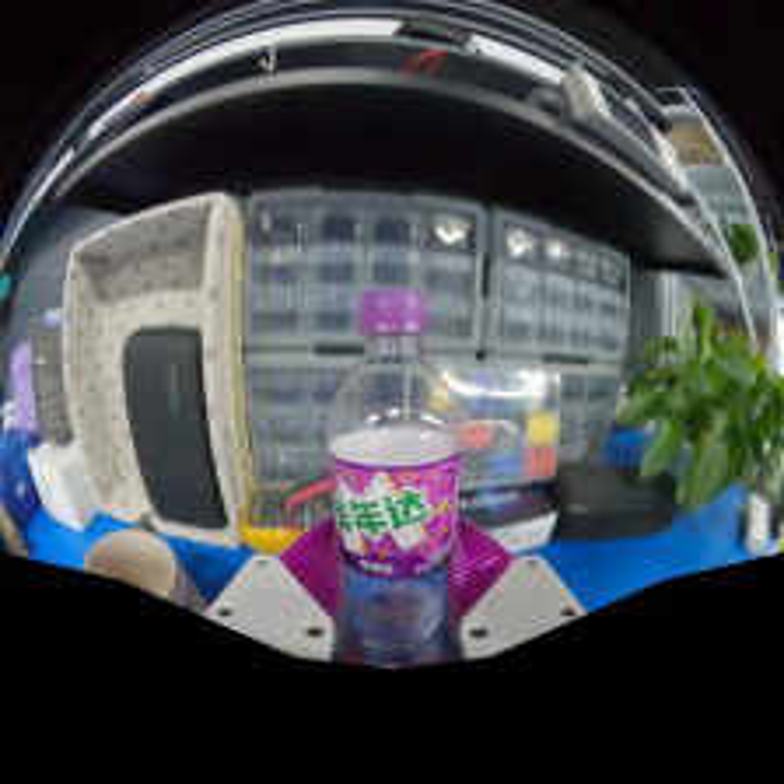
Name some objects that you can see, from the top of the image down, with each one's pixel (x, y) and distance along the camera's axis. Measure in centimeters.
black case: [162, 369], 21.5 cm
black case: [596, 502], 26.7 cm

